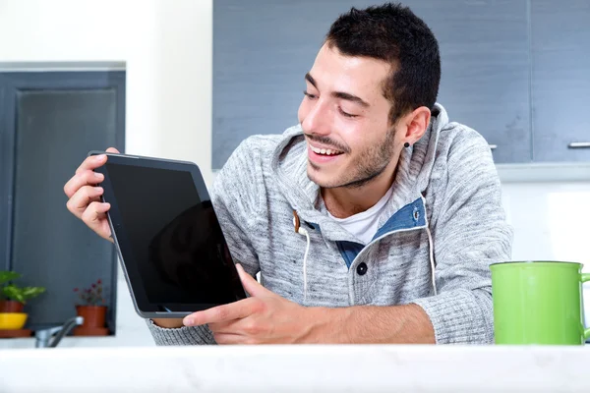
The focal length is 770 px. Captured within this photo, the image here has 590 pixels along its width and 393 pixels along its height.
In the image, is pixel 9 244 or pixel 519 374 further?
pixel 9 244

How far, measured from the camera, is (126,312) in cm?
305

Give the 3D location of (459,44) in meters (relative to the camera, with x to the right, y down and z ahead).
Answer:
(0.58, -0.54, 2.72)

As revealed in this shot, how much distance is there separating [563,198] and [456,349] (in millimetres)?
2740

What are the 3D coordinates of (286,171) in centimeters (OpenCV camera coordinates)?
(-2, -5, 159)

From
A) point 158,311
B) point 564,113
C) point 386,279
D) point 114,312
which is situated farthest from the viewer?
point 114,312

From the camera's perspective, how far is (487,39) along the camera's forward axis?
2.71 m

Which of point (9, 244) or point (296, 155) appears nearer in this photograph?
point (296, 155)

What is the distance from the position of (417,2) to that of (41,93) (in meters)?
1.68

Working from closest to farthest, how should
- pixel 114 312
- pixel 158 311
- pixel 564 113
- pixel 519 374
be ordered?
pixel 519 374
pixel 158 311
pixel 564 113
pixel 114 312

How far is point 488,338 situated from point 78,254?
7.82 ft

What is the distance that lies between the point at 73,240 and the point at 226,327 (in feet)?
7.65

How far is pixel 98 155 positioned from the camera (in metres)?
1.17

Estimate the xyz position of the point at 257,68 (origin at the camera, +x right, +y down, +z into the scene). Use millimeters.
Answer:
(-137, -465, 2787)

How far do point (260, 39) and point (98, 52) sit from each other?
788 mm

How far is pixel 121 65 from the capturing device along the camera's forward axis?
323 centimetres

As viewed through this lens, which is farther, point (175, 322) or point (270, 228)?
point (270, 228)

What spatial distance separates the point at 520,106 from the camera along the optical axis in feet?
8.72

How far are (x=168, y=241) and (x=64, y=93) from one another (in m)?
2.34

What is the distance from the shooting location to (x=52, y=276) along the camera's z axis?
3.24 meters

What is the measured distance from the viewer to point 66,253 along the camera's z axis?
10.7 ft

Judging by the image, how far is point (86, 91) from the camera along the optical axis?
3.32 meters

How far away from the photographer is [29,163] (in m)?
3.31
